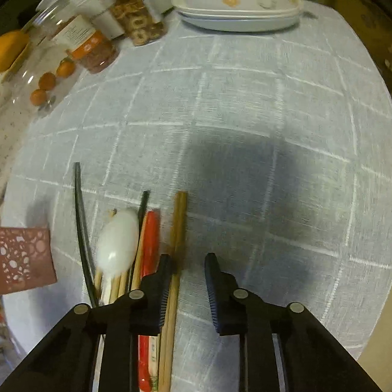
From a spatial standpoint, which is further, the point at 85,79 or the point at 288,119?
the point at 85,79

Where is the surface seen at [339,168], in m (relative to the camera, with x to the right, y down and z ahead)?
(0.109, -0.024, 0.109)

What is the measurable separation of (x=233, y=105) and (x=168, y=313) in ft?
0.564

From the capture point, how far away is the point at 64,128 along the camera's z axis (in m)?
0.197

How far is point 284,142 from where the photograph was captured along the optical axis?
0.406 feet

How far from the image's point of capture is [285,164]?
0.121 metres

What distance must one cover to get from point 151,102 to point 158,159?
65mm

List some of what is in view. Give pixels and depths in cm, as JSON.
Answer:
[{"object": "white plastic spoon", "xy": [119, 241], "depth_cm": 13.2}, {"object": "flat red-wrapped pack", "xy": [150, 241], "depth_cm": 12.9}]

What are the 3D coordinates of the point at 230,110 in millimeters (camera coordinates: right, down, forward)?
(28, -70, 139)

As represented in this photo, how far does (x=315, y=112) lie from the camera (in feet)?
0.395

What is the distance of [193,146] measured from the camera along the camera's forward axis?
0.141 meters

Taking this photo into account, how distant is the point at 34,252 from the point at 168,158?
0.589 ft

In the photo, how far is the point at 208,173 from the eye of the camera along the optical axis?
134 millimetres

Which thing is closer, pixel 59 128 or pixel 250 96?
pixel 250 96

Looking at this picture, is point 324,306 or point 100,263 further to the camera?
point 100,263

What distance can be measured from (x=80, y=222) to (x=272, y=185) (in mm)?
175

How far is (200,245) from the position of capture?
0.126 meters

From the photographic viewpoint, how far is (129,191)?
14.9 cm
